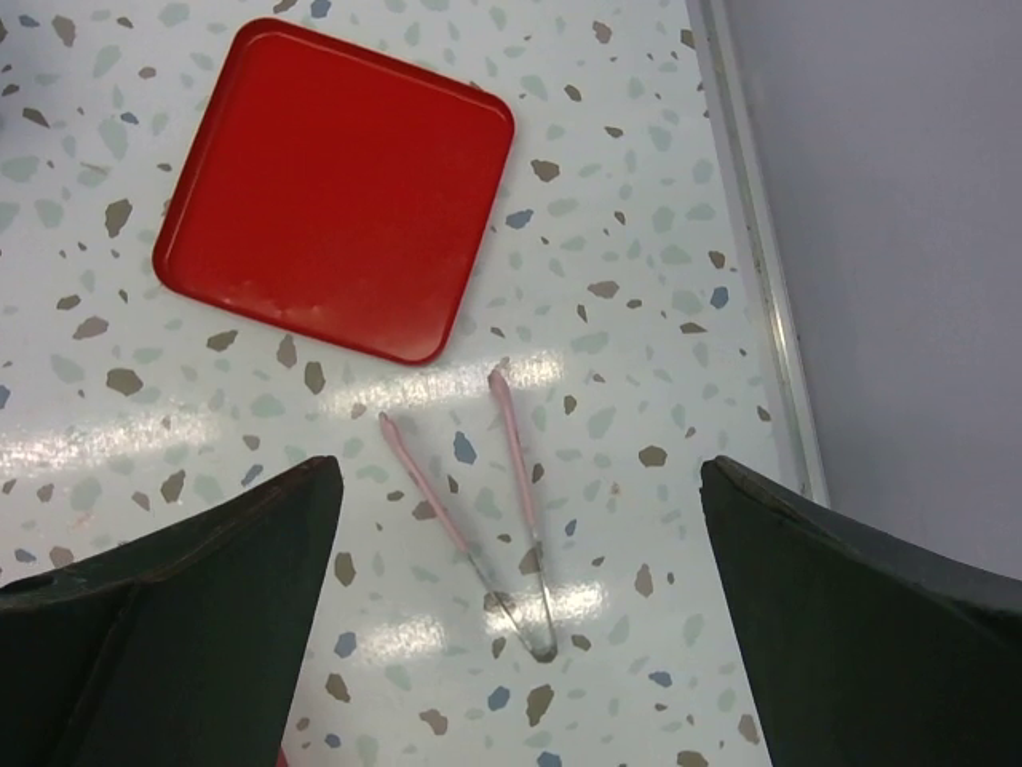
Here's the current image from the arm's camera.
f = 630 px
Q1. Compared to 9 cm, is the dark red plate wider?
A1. Yes

